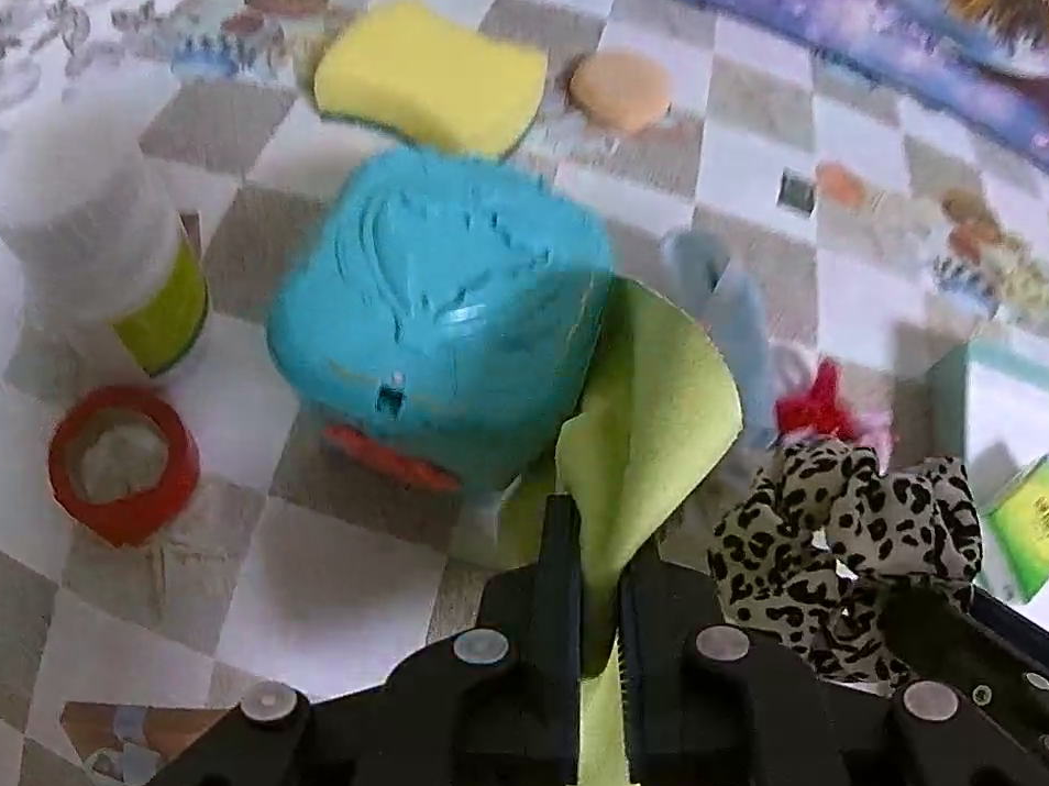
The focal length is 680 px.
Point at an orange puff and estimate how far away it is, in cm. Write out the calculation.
Pixel: (617, 90)
Edge pixels: (577, 67), (667, 112)
Size in pixels = √((667 − 577)² + (112 − 67)²) = 101 px
Actual size ≈ 5.1 cm
Distance = focal length × actual size / size in pixels = 680 × 5.1 / 101 = 34.3 cm
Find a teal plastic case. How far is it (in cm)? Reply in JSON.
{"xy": [438, 333], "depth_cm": 15.8}
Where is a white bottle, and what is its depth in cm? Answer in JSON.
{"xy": [96, 235], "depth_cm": 14.6}
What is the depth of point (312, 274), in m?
0.159
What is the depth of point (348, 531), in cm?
21.2
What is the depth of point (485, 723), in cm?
7.0
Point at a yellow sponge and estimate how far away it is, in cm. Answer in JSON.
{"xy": [429, 73], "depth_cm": 27.7}
